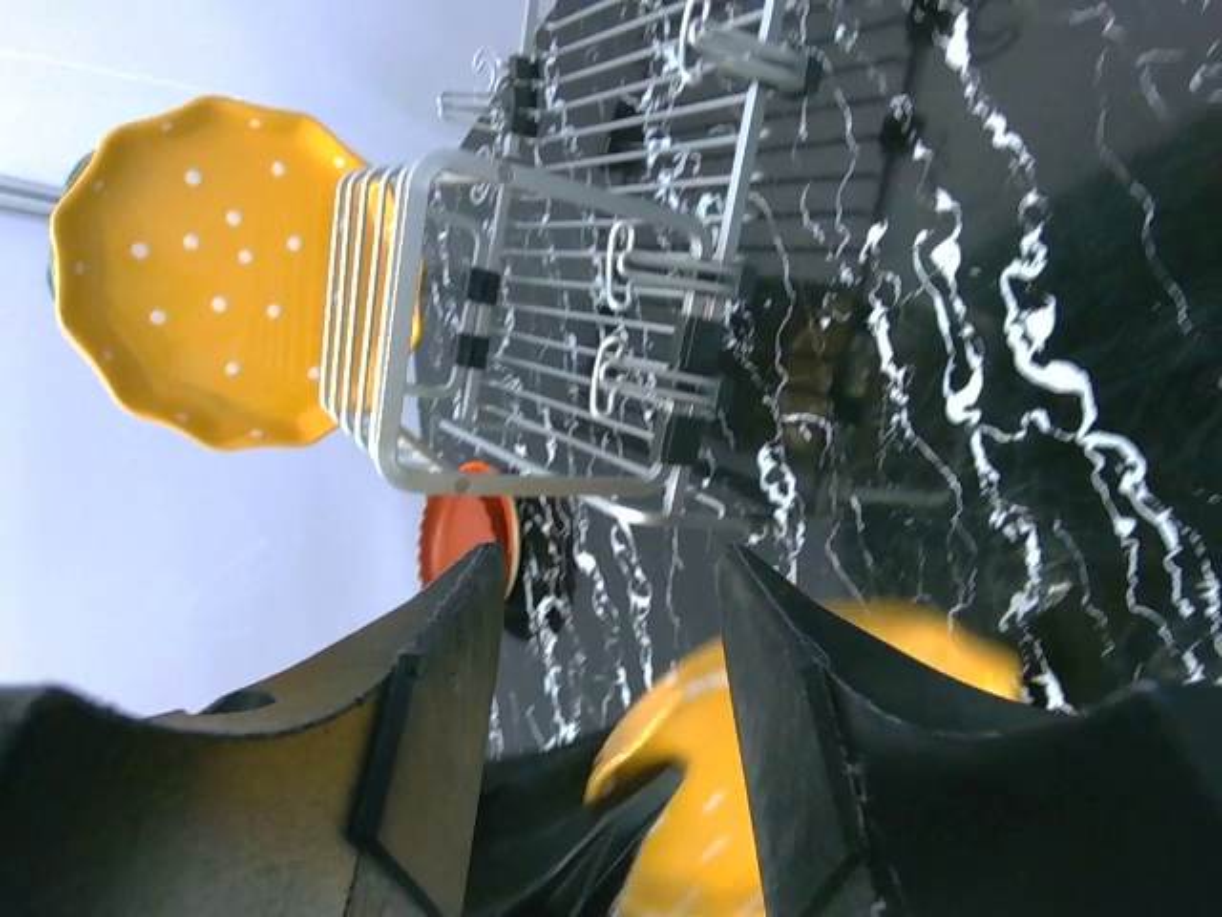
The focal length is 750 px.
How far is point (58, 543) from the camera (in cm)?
75.0
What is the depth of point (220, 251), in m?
0.420
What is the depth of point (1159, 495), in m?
0.302
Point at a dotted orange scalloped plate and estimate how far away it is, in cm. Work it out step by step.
Location: (193, 228)
Edges: (180, 428), (218, 98)
Span in the image = √((218 - 180)² + (428 - 98)²) = 332 px
Actual span ≈ 18.1 cm
Depth = focal length × actual span / span in the image = 750 × 18.1 / 332 = 40.9 cm
